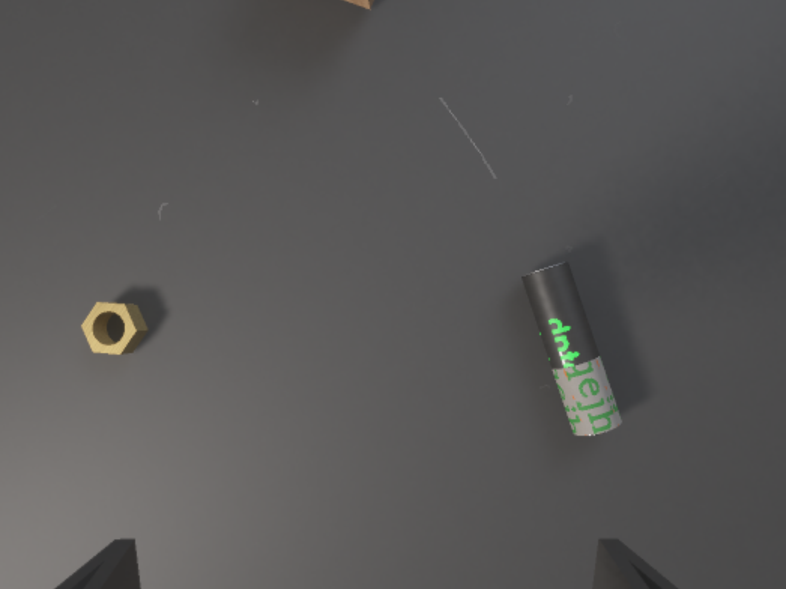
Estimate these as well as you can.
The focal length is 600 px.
hand lined up w/ the nut at (99, 328) to within 50mm? Reply YES or NO.
=> NO
hand lined up w/ pixel (269, 451) to within 20mm? Reply YES or NO.
=> NO
hand lined up w/ the battery at (571, 350) to within 20mm? Reply YES or NO.
=> NO
